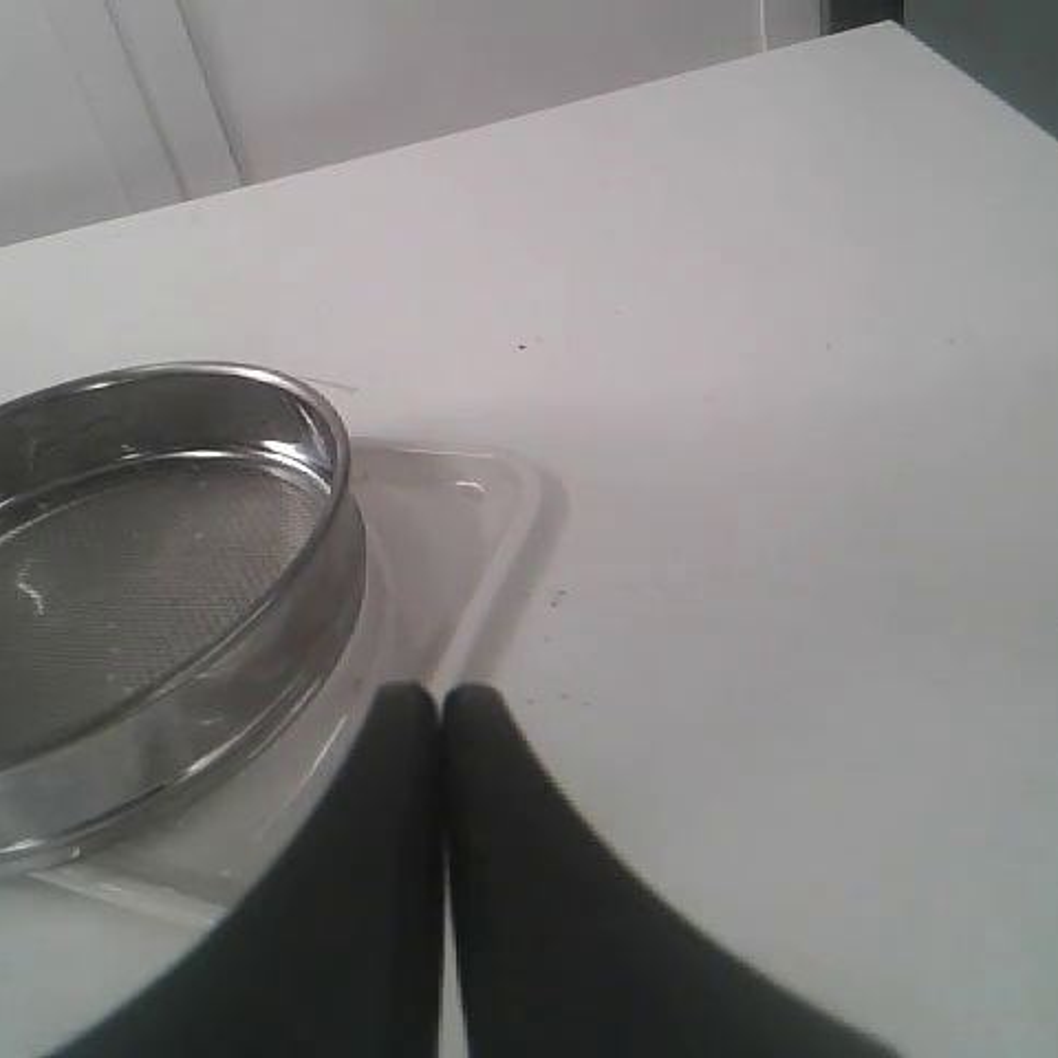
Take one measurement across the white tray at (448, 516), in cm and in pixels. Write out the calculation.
True span ~ 20.7 cm
Opposite edges: (152, 915), (494, 452)
Span in the image = sqrt((494 - 152)**2 + (915 - 452)**2) = 576 px
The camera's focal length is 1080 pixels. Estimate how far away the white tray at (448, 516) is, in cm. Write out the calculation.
Depth = focal length * true span / span in the image = 1080 * 20.7 / 576 = 38.8 cm
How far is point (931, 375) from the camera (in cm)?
40.6
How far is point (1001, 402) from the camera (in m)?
0.386
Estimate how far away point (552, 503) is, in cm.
40.0
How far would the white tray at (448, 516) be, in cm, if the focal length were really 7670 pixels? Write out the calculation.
Depth = focal length * true span / span in the image = 7670 * 20.7 / 576 = 275.6 cm
